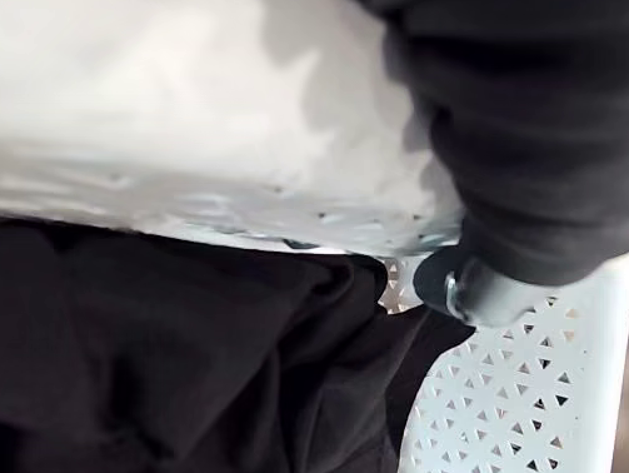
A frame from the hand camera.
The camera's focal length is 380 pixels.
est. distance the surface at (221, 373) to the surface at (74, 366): 1.0 inches.
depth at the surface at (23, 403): 2.5 inches.
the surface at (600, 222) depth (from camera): 2.3 inches.
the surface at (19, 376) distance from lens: 2.5 inches.
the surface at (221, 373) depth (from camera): 3.1 inches.
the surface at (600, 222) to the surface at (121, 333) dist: 3.5 inches.
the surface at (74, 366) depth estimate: 2.7 inches.
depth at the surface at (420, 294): 4.5 inches.
